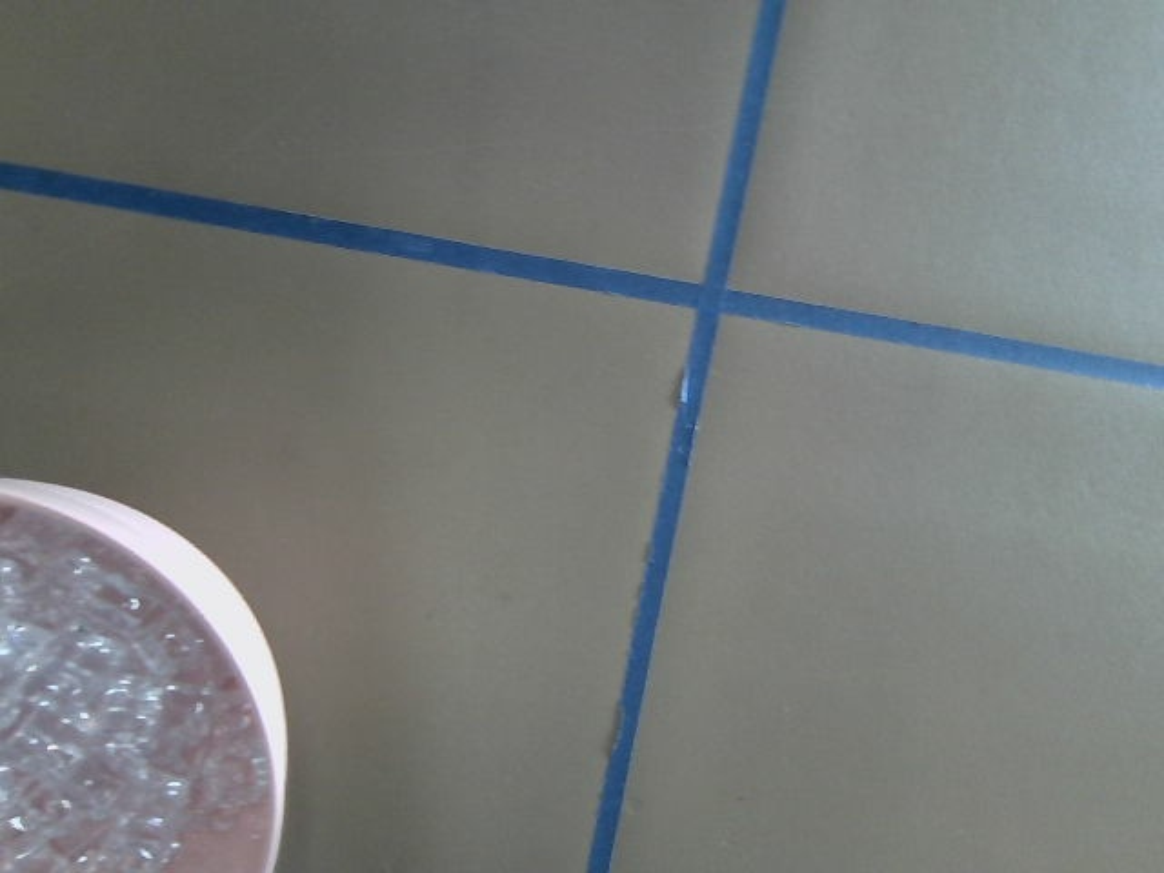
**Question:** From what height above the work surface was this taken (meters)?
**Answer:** 0.339 metres

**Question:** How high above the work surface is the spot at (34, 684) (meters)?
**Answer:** 0.044 metres

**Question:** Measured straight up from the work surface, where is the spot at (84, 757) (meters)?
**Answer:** 0.042 metres

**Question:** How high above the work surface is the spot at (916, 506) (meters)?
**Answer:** 0.000 metres

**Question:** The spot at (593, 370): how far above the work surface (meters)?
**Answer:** 0.000 metres

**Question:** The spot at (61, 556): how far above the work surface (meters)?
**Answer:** 0.040 metres

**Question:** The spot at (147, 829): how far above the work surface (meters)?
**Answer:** 0.043 metres

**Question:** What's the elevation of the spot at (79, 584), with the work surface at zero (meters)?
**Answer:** 0.040 metres

